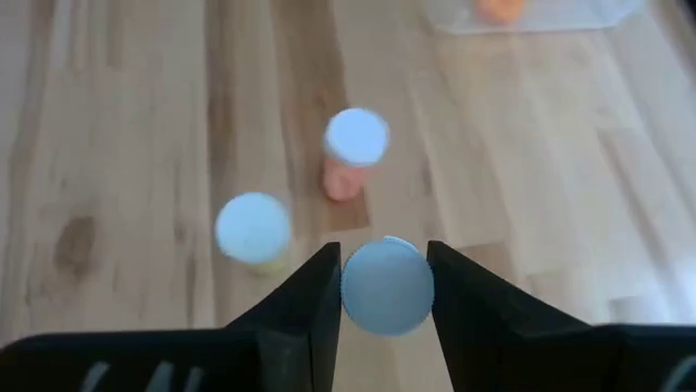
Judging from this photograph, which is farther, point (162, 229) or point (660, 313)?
point (660, 313)

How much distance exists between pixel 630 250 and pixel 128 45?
0.337 meters

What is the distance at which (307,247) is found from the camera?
7.48 inches

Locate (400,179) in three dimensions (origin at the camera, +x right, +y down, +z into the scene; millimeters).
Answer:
(26, -10, 212)

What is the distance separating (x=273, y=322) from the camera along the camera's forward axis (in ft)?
0.197

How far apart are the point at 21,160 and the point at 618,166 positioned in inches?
14.17

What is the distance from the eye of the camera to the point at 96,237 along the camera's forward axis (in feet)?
0.577

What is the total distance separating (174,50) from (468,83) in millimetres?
193

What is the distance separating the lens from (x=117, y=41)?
212 mm

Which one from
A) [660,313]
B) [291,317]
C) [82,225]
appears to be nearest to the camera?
[291,317]

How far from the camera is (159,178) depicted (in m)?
0.190

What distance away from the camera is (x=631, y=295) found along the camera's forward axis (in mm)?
210

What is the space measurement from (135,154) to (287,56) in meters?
0.108

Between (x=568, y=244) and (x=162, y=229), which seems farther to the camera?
(x=568, y=244)

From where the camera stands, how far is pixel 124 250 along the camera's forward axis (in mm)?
176

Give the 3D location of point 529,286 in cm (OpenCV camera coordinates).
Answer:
(9.9, 5.3, 20.3)

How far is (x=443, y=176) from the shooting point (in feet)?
0.712

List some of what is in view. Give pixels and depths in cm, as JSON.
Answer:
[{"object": "white cap", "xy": [388, 285], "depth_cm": 9.4}]
